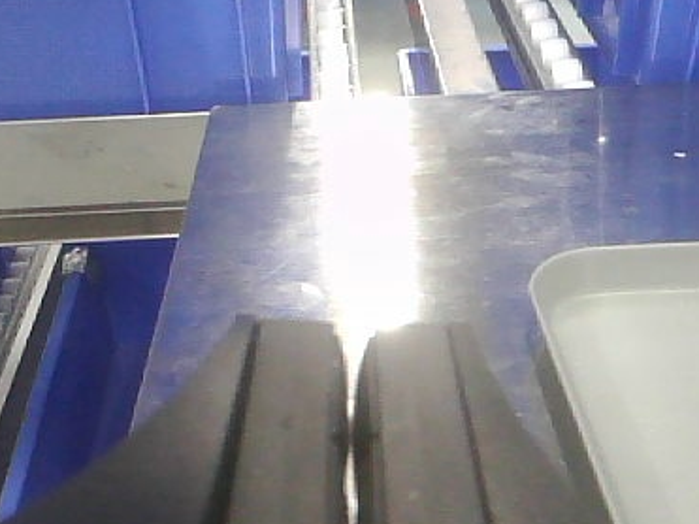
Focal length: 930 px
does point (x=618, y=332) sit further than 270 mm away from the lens yes
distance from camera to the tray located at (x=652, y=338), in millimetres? about 359 mm
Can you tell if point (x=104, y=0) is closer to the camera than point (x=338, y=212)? no
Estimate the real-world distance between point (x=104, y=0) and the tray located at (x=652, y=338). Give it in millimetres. about 364 mm
